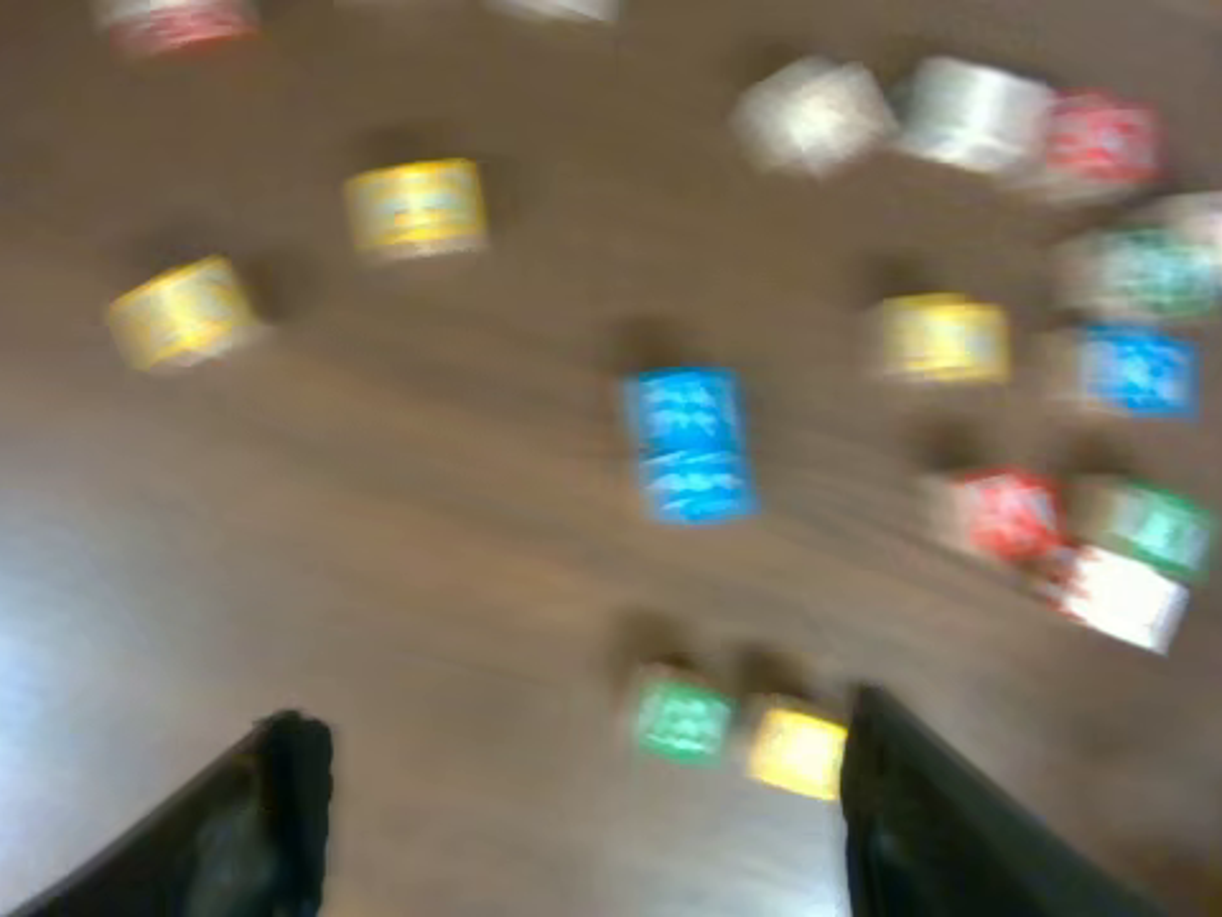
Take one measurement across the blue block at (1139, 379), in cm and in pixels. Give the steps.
True span ≈ 3.8 cm
Edges: (1139, 327), (1139, 416)
Apparent span = 416 - 327 = 89 px
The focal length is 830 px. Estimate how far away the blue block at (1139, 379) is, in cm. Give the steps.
Depth = focal length * true span / apparent span = 830 * 3.8 / 89 = 35.4 cm
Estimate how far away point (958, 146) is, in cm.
36.0
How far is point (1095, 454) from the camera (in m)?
0.376
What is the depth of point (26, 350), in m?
0.372
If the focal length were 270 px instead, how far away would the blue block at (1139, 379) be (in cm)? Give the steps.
Depth = focal length * true span / apparent span = 270 * 3.8 / 89 = 11.5 cm
